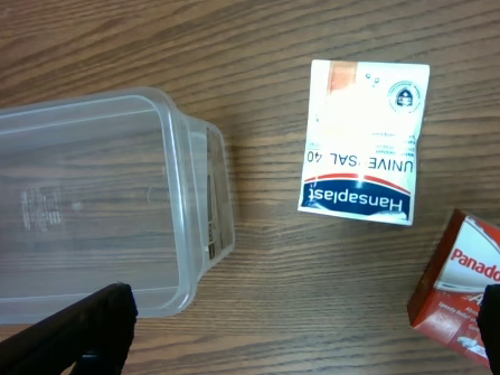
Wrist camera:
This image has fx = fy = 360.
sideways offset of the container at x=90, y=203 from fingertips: 19.5 centimeters to the left
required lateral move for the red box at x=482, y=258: right
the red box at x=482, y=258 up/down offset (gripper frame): 8.0 centimeters down
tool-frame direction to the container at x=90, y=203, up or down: down
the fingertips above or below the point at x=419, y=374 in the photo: above
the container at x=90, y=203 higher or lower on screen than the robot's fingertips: higher
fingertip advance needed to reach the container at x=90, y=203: 21.4 centimeters
